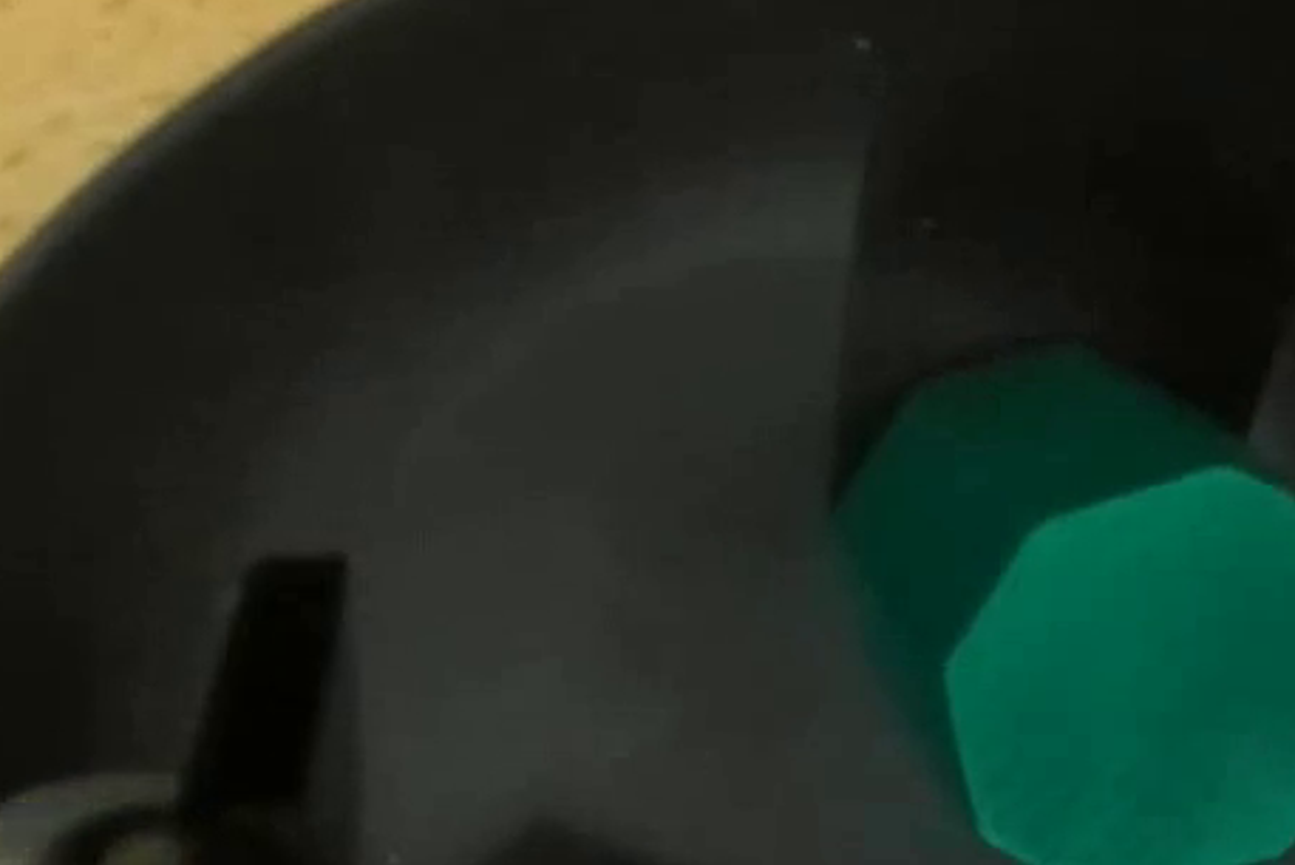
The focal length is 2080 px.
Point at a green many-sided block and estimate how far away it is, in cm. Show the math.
Pixel: (1126, 605)
Edge pixels: (967, 805), (1232, 440)
Apparent span = sqrt((1232 - 967)^2 + (805 - 440)^2) = 451 px
Actual span: about 3.6 cm
Depth = focal length * actual span / apparent span = 2080 * 3.6 / 451 = 16.6 cm
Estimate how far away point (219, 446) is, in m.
0.175
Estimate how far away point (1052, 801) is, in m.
0.171
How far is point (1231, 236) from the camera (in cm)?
18.1
